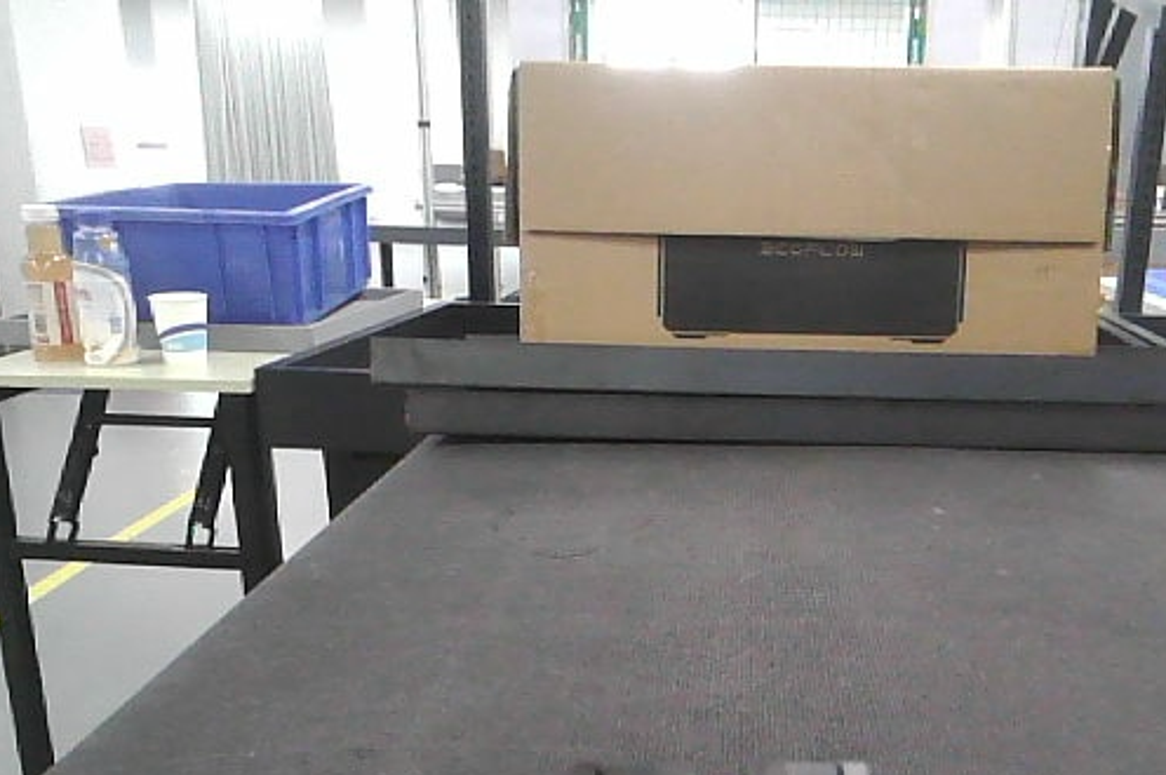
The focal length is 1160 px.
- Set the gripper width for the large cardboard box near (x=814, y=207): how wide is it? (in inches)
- About 8.7 in, judging by the image.
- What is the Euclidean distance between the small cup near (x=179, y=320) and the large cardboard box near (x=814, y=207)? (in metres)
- My estimate is 1.109 m.
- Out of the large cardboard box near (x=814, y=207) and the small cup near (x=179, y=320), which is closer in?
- The closer one is the large cardboard box.
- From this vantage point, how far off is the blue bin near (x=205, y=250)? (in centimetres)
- It's roughly 165.9 cm from the lens.
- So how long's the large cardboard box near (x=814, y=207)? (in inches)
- It's about 19.2 in long.
